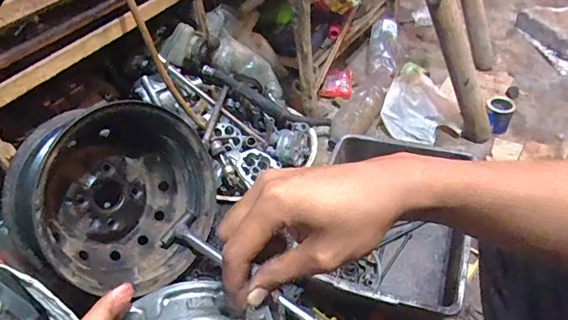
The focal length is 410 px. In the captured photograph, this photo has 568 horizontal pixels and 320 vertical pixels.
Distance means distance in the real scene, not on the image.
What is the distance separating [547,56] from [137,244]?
138.9 centimetres

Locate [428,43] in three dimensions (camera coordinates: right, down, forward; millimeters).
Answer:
(502, -403, 1440)

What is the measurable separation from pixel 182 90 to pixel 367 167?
81.1 cm

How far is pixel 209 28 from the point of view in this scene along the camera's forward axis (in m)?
1.046

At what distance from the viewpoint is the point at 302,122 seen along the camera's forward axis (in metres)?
1.088

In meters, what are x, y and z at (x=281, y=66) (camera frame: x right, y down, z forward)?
(-0.006, -0.266, 1.173)

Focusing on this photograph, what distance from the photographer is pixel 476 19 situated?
1.342 metres

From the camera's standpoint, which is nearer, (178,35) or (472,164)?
(472,164)

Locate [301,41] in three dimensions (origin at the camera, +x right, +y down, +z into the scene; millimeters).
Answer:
(42, -290, 1011)

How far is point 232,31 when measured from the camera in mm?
1081

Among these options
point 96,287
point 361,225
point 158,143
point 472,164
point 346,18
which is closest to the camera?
point 361,225

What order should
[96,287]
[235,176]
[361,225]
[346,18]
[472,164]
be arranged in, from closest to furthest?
[361,225] < [472,164] < [96,287] < [235,176] < [346,18]

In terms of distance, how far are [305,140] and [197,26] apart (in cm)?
38.9

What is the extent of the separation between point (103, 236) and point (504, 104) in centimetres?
101.3

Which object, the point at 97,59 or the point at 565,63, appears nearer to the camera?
the point at 97,59

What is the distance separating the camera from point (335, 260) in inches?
10.47

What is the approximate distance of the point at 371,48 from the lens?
54.46 inches

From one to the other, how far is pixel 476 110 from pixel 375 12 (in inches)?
22.26

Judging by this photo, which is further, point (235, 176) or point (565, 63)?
point (565, 63)

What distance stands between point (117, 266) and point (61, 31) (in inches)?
17.68

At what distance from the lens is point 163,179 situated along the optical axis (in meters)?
0.921

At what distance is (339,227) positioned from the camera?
262mm

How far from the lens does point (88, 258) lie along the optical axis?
78.6cm
